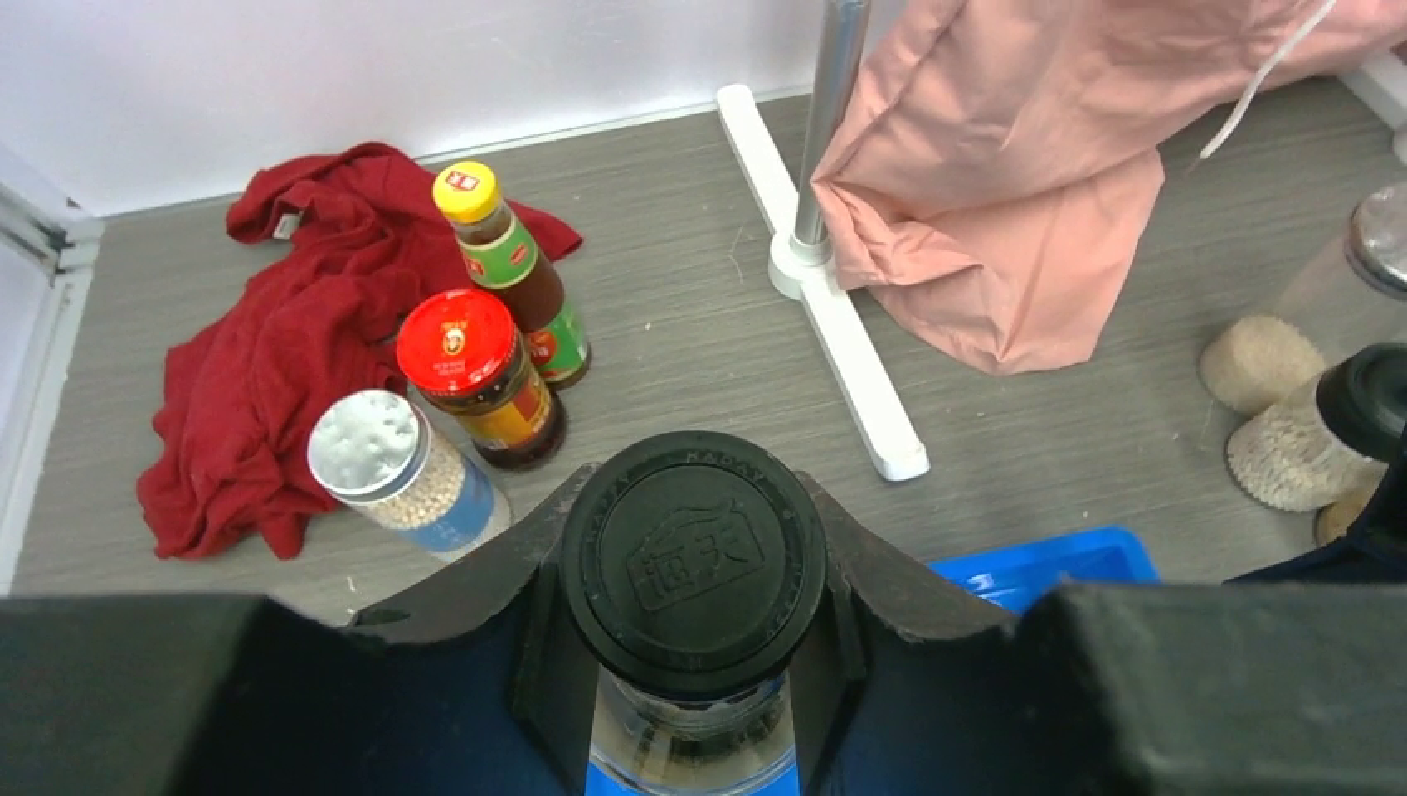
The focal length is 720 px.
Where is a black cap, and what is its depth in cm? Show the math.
Position in the image: (691, 539)
Edge pixels: (693, 431), (693, 700)
Apparent size = 700 - 431 = 269 px
Physical size ≈ 3.4 cm
Depth = focal length × physical size / apparent size = 720 × 3.4 / 269 = 9.1 cm
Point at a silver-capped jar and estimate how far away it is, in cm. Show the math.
Position in the image: (389, 465)
Edge pixels: (369, 518), (445, 439)
Apparent size = √((445 - 369)² + (518 - 439)²) = 110 px
Physical size ≈ 5.5 cm
Depth = focal length × physical size / apparent size = 720 × 5.5 / 110 = 36.0 cm
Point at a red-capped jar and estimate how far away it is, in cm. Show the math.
Position in the image: (462, 352)
Edge pixels: (438, 407), (528, 356)
Apparent size = √((528 - 438)² + (407 - 356)²) = 103 px
Physical size ≈ 5.6 cm
Depth = focal length × physical size / apparent size = 720 × 5.6 / 103 = 39.1 cm
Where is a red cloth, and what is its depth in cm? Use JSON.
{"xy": [291, 352], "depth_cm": 48.4}
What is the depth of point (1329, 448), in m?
0.388
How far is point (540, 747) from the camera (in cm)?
8.3
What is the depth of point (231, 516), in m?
0.445
